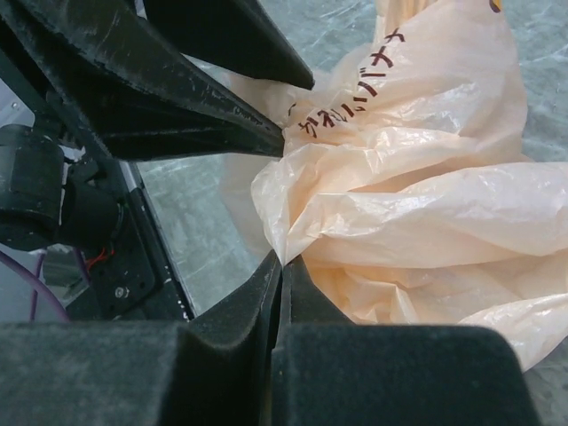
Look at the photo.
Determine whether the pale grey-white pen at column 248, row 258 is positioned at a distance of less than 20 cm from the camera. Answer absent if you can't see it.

absent

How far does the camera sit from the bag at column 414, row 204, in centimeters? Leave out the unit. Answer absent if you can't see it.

12.5

